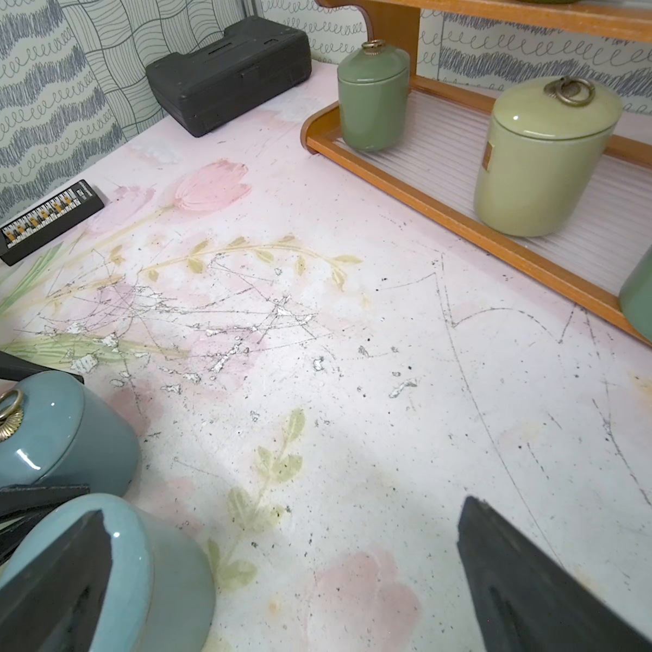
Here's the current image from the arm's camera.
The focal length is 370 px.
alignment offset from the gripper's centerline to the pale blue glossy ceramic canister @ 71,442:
Left by 13cm and down by 7cm.
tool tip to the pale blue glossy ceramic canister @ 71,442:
17cm.
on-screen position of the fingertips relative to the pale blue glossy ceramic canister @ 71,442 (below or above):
Below.
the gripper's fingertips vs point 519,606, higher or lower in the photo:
Higher.
